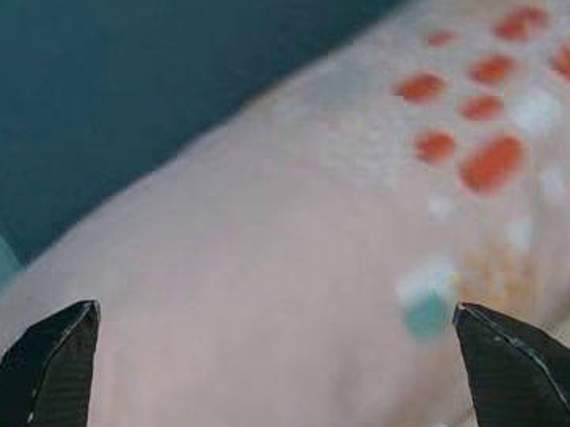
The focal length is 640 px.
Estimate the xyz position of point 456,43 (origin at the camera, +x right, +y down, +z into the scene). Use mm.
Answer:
(115, -116, 445)

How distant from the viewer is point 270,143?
17.37 inches

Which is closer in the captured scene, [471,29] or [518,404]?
[518,404]

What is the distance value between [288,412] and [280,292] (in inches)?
2.38

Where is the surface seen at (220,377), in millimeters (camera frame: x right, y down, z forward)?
(-32, 81, 308)

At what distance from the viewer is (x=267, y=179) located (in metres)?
0.399

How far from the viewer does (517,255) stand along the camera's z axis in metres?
0.350

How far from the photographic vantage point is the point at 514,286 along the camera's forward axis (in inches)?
13.77

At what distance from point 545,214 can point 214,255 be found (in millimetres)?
182

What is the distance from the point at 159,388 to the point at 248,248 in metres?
0.092

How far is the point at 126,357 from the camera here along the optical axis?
0.314 m

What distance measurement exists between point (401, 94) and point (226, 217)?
0.141m

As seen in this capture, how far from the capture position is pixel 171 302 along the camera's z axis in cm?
33.5

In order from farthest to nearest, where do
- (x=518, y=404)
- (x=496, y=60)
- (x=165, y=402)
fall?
(x=496, y=60)
(x=165, y=402)
(x=518, y=404)

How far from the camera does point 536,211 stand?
0.356m

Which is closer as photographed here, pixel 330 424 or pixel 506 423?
pixel 506 423

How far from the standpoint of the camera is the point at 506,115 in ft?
1.239

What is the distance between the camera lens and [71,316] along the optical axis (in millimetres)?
99

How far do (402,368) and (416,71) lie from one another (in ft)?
0.679

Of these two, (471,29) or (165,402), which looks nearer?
(165,402)

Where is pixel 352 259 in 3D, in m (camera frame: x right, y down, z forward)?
(0.035, 0.024, 0.339)

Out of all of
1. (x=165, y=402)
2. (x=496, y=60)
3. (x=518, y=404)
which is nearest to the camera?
(x=518, y=404)

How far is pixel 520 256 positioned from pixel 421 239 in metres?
0.055
